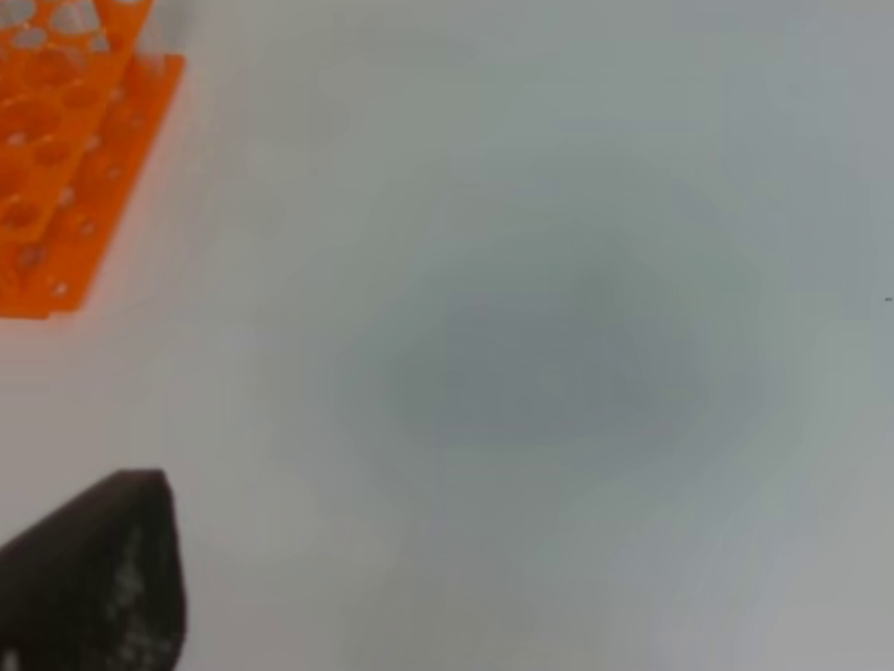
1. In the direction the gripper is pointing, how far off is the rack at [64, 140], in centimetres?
33.5
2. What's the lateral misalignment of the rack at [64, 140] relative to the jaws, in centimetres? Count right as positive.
-19.5
